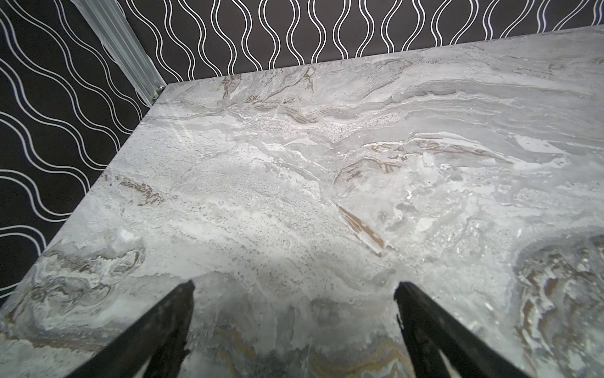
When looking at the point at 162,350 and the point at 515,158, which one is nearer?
the point at 162,350

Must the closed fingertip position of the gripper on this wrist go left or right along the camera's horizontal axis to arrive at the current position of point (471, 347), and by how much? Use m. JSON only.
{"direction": "right", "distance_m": 0.051}

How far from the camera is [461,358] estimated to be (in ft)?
0.204

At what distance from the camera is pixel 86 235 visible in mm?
202

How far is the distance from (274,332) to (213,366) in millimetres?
40

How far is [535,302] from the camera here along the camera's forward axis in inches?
5.01

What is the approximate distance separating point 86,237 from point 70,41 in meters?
0.278

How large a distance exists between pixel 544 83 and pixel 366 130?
220mm

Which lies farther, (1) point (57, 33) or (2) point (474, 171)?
(1) point (57, 33)

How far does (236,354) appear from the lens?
131mm

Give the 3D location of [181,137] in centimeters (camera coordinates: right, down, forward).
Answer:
(-15.3, -4.9, 28.0)

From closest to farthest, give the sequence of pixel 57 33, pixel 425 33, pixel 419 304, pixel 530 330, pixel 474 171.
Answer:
pixel 419 304
pixel 530 330
pixel 474 171
pixel 57 33
pixel 425 33

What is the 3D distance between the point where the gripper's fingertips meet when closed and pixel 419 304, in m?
0.050

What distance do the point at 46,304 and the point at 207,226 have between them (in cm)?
13.0

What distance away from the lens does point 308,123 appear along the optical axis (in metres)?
0.263

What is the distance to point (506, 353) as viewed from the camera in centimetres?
11.5

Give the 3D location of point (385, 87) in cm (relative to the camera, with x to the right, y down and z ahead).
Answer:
(12.2, -11.4, 28.9)

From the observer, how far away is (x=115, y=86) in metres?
0.360

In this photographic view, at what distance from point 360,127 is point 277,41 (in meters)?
0.243

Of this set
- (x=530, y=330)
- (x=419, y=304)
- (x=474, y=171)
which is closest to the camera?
(x=419, y=304)

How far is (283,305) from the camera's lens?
0.472 feet

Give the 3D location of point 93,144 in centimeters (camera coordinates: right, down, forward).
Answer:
(-30.3, -4.5, 31.6)

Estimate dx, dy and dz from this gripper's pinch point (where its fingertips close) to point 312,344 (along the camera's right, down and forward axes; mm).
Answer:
(11, 45, 35)

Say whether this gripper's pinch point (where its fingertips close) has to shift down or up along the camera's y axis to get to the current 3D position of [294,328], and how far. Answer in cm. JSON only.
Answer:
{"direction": "down", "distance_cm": 4.0}

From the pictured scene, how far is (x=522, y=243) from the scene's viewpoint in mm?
148

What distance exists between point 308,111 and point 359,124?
0.231ft

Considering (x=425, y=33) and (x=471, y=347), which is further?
(x=425, y=33)
